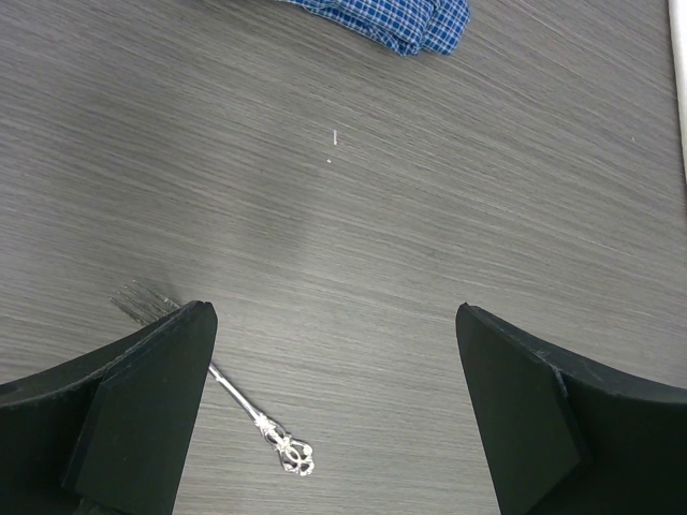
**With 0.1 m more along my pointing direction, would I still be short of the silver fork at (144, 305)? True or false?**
False.

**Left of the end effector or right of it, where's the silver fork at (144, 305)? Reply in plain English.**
The silver fork at (144, 305)? left.

